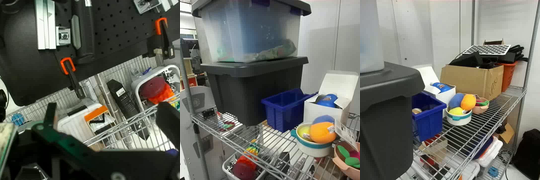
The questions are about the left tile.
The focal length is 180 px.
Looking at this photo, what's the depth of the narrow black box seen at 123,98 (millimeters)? 1165
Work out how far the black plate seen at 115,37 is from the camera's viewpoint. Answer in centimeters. 47.9
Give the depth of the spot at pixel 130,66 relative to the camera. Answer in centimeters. 127.6
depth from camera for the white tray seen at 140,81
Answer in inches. 46.6
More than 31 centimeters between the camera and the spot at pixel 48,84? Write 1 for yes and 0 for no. 1
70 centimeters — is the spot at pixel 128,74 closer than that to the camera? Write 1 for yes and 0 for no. 0
